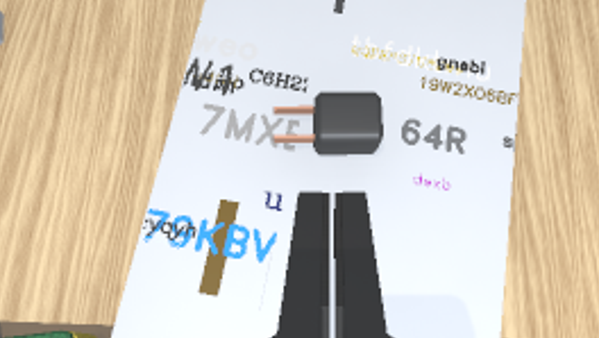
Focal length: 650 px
(1) The book @ <418, 182> is how far from the camera? Give it in centimeters.
Solution: 28.1 centimeters
(2) Could you estimate how far the surface at <264, 17> is from the camera? Give it in centimeters.
Solution: 30.2 centimeters
(3) What's the spatial distance between the book @ <418, 182> and the plug @ <339, 123>? Give it in centimeters.
Solution: 4.8 centimeters
